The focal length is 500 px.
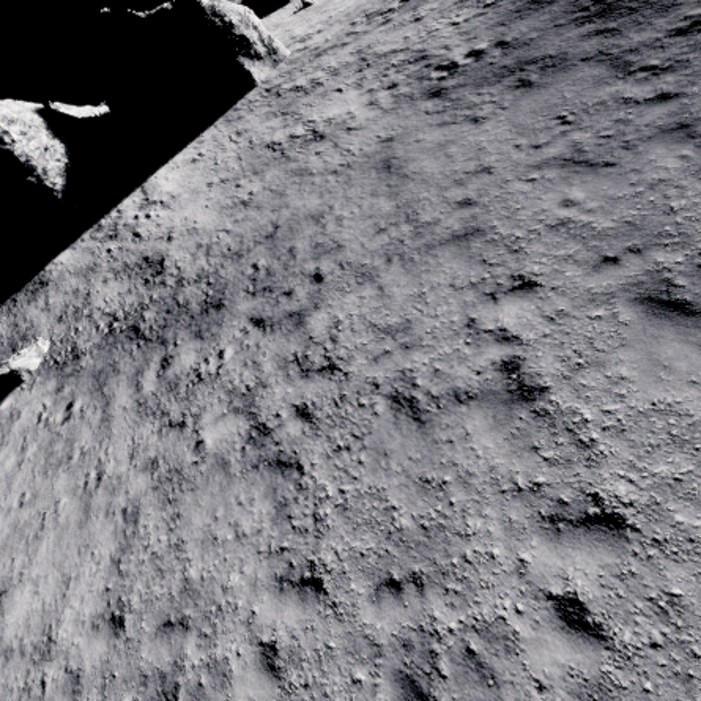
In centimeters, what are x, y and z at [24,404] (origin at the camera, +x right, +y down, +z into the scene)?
(-1085, 170, 1696)

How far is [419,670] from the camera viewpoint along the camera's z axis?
6096 mm

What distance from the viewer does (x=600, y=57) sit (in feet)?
36.8

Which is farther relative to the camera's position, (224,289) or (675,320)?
(224,289)

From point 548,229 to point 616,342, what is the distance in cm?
296

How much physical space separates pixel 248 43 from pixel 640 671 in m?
32.3

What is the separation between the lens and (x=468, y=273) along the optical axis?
31.7 ft

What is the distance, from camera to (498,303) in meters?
8.76

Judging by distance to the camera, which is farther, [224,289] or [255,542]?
[224,289]

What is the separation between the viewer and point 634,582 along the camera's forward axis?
17.6 feet

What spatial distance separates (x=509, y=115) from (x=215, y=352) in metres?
9.62

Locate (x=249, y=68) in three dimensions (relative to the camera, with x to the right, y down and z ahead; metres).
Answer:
(-5.91, -16.58, 28.31)

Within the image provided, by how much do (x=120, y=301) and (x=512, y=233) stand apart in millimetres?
14901

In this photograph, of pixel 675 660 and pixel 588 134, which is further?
pixel 588 134

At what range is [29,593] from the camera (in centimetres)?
1100

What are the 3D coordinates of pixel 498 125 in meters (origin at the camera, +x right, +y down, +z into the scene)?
(3.69, -5.66, 12.17)

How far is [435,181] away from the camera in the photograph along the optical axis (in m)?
12.3

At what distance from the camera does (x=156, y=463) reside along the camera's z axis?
38.2ft

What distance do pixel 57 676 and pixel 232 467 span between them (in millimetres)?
4432

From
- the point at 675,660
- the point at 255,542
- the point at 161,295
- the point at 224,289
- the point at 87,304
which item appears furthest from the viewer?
the point at 87,304

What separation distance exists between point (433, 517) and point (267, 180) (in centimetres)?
1519

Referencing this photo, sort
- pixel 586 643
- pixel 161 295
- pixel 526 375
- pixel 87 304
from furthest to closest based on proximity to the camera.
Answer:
1. pixel 87 304
2. pixel 161 295
3. pixel 526 375
4. pixel 586 643

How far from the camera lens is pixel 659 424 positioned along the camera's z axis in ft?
20.0
